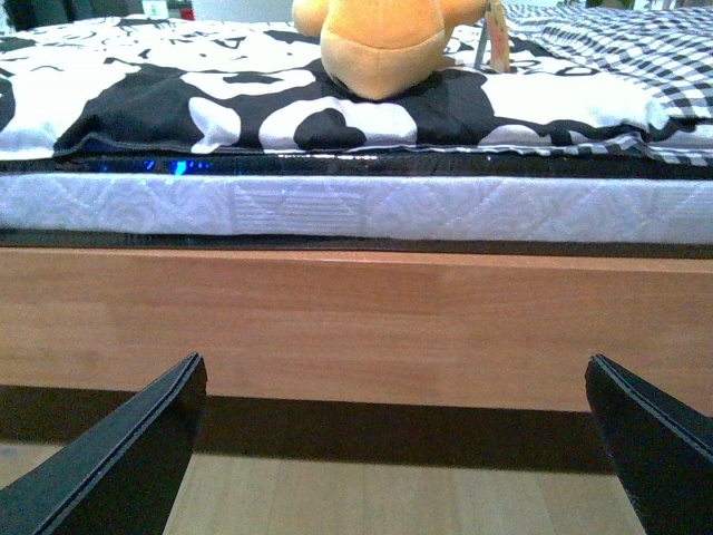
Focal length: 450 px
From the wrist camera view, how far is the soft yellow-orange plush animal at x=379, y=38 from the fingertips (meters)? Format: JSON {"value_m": 0.310}
